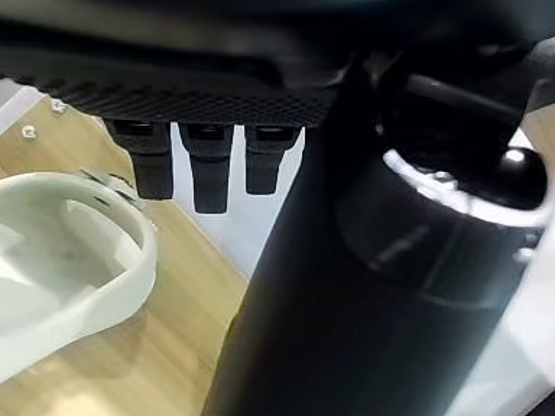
Compare the depth of point [138, 383] and point [302, 165]. Which is farther?
point [138, 383]
distance from camera to point [104, 198] in m? Leave out the unit.
0.259
Is point [327, 309] more distant from the camera than 0.09m? Answer yes or no.
No.
Please tell me the depth of point [451, 201] as seen from the camera. Answer in m. Leave out the unit.
0.053
Could you work out the distance between point [103, 250] and point [138, 383] in m? Leave out the unit.
0.079
What's the distance from my viewpoint to point [103, 250] in m? Leave out the unit.
0.252
